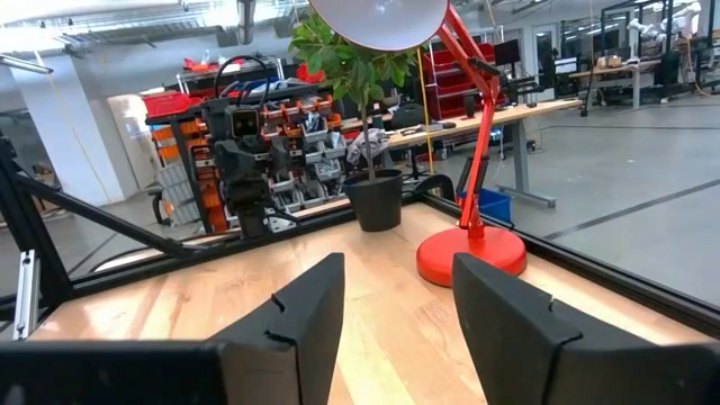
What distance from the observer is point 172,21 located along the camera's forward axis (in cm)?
432.3

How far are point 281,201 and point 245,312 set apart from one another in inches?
69.80

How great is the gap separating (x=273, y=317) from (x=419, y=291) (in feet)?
1.348

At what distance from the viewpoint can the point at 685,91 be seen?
15.898ft

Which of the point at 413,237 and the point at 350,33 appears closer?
the point at 350,33

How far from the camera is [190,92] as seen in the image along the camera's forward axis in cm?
324.7

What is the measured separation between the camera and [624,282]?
1.218 ft

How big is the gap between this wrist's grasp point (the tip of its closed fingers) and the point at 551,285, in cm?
37.6

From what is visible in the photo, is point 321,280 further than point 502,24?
No

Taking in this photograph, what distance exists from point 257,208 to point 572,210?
2455 mm

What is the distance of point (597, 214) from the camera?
240.0 centimetres

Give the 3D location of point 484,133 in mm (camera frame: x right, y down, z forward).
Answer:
(178, -103, 529)

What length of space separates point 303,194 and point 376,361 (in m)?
1.985

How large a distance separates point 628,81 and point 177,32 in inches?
235.86

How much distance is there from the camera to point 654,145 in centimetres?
361.3

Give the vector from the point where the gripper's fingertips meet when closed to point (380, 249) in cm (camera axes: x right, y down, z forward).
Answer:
(2.1, 5.6, 49.7)

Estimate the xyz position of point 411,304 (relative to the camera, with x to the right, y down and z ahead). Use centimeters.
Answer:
(5.9, 11.9, 43.3)

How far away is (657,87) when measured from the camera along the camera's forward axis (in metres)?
4.849

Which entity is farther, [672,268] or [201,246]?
[672,268]

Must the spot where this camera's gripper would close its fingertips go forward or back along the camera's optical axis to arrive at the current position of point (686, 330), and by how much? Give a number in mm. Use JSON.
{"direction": "forward", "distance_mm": 203}

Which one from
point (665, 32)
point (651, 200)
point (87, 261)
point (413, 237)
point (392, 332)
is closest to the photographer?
point (392, 332)

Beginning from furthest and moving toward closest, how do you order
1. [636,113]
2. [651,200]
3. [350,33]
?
[636,113], [651,200], [350,33]

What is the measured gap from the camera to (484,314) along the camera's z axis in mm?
84

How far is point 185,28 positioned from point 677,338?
542.8cm

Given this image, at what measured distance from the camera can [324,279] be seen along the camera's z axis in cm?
8.4

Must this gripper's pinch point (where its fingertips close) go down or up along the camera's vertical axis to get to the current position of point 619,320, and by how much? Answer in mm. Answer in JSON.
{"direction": "down", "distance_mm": 91}

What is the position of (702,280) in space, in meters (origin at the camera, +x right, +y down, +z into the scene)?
(1.483, 0.333, 1.570)
